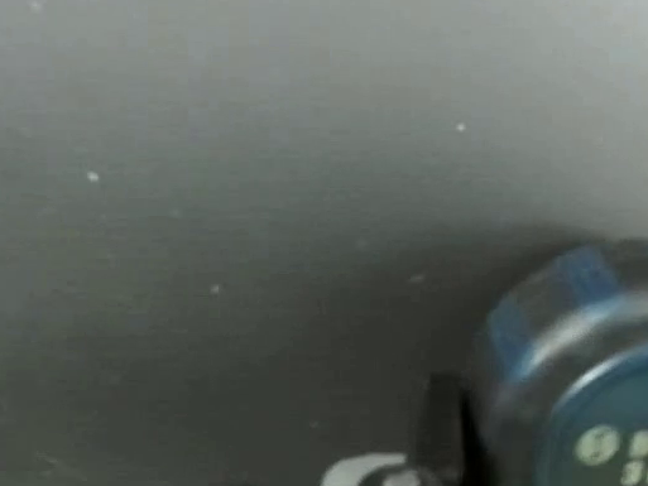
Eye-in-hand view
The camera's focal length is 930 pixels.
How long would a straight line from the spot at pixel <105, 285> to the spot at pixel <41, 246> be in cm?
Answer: Somewhere around 1.3 centimetres.
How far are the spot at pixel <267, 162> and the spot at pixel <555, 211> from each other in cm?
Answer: Estimated: 5.4 centimetres.
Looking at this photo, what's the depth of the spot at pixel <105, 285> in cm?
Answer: The depth is 18.1 centimetres.
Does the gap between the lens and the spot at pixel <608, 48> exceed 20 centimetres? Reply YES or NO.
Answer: NO
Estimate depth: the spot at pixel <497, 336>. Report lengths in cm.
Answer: Somewhere near 15.4 centimetres.
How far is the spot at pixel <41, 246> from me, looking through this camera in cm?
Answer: It's 18.1 centimetres away.
